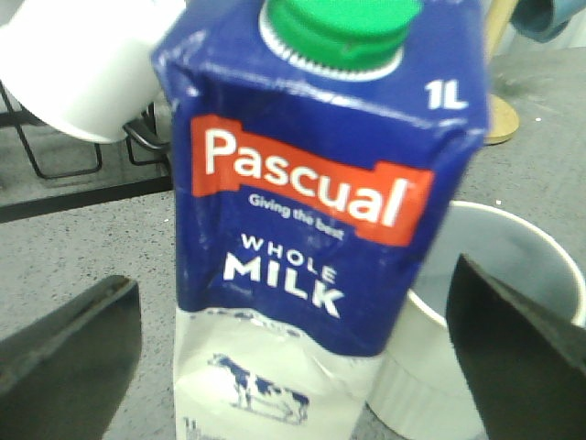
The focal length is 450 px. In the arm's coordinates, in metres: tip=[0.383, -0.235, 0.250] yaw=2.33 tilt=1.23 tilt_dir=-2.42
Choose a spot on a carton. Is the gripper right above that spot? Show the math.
Carton: at (312, 228)
Where the gripper would land: (272, 419)
Offset right in the picture ≈ 0.001 m
Offset up in the picture ≈ 0.007 m
Picture right, in the arm's axes = (cos(yaw), sin(yaw)) = (cos(2.33), sin(2.33)) = (-0.688, 0.725)
Picture up, in the arm's axes = (-sin(yaw), cos(yaw)) = (-0.725, -0.688)
Move = offset right · picture right + offset up · picture up = 0.001 · (-0.688, 0.725) + 0.007 · (-0.725, -0.688) = (-0.006, -0.004) m
Goal = tip + move = (0.383, -0.235) + (-0.006, -0.004) = (0.377, -0.239) m
Distance to move = √((-0.006)² + (-0.004)²) = 0.007 m
Lined up (within 0.02 m)? 0.007 < 0.02, so yes
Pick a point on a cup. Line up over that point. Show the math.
Cup: at (423, 376)
Where the gripper would land: (272, 419)
Offset right in the picture ≈ 0.065 m
Offset up in the picture ≈ 0.032 m
Picture right, in the arm's axes = (cos(yaw), sin(yaw)) = (cos(2.33), sin(2.33)) = (-0.688, 0.725)
Picture up, in the arm's axes = (-sin(yaw), cos(yaw)) = (-0.725, -0.688)
Move = offset right · picture right + offset up · picture up = 0.065 · (-0.688, 0.725) + 0.032 · (-0.725, -0.688) = (-0.068, 0.025) m
Goal = tip + move = (0.383, -0.235) + (-0.068, 0.025) = (0.315, -0.210) m
Distance to move = √((-0.068)² + 0.025²) = 0.072 m
Already lined up (within 0.02 m)? 0.072 ≥ 0.02, so no
